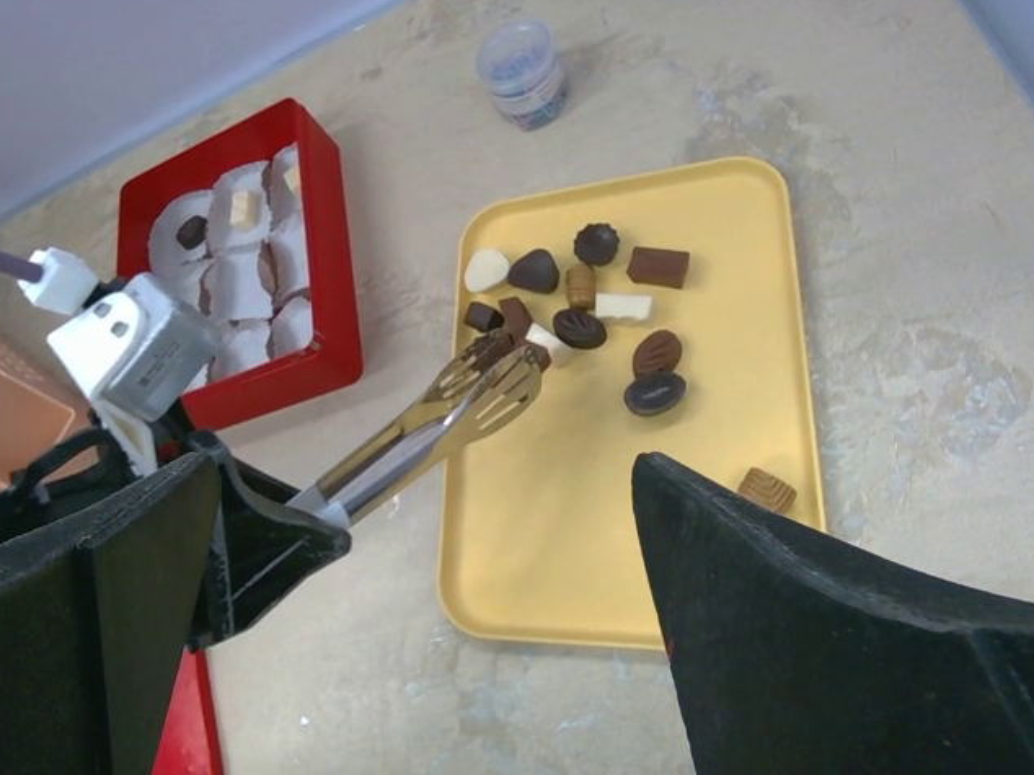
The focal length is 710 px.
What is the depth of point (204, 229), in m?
0.658
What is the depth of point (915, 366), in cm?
38.5
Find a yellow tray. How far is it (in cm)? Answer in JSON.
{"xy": [609, 498], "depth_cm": 43.0}
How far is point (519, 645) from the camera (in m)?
0.426
